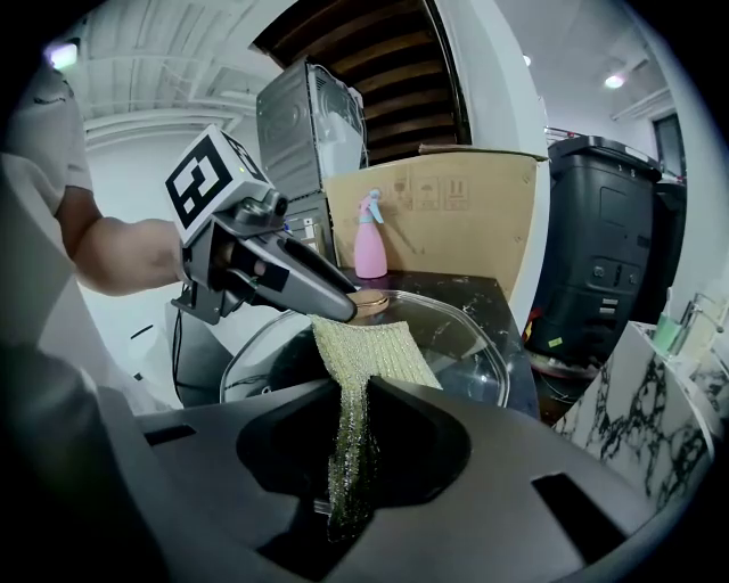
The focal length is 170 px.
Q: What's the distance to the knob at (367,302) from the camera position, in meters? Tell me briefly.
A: The depth of the knob at (367,302) is 0.159 metres.
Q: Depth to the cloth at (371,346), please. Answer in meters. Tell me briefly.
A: In camera coordinates, the cloth at (371,346) has a depth of 0.123 metres.
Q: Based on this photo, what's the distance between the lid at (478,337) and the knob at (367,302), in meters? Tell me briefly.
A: Measured in 3D, the distance from the lid at (478,337) to the knob at (367,302) is 0.150 metres.
